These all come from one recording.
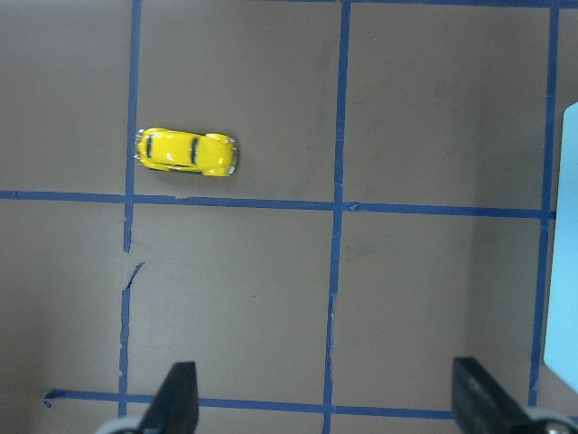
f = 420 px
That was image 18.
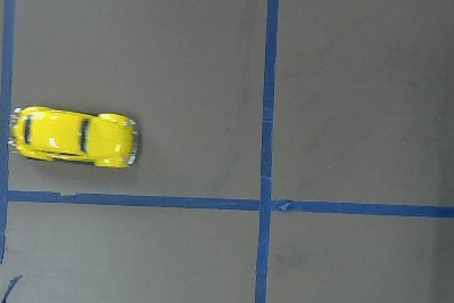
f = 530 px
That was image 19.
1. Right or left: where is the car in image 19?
Left
